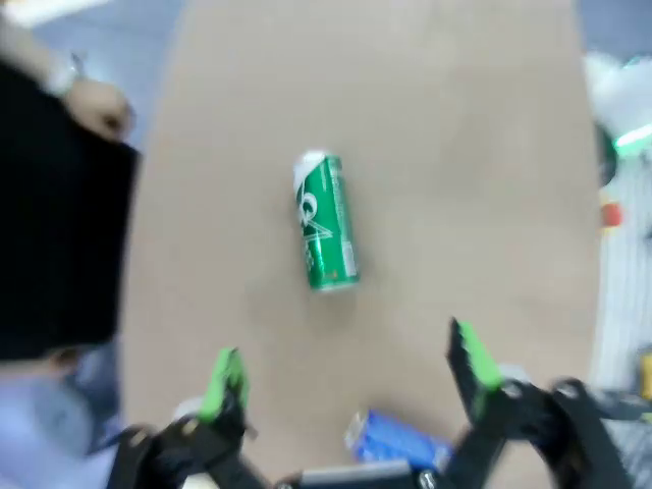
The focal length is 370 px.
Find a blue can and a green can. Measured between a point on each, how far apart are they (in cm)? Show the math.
Blue can: at (392, 443), depth ≈ 33.5 cm
Green can: at (326, 220), depth ≈ 34.6 cm
Gap across the image ≈ 23.4 cm
Depth gap = 34.6 − 33.5 = 1.1 cm
Total distance = √(gap across the image² + depth gap²) = √(23.4² + 1.1²) = 23.4 cm
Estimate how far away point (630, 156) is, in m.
0.501
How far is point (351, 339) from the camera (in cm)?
38.8
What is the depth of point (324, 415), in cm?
38.3
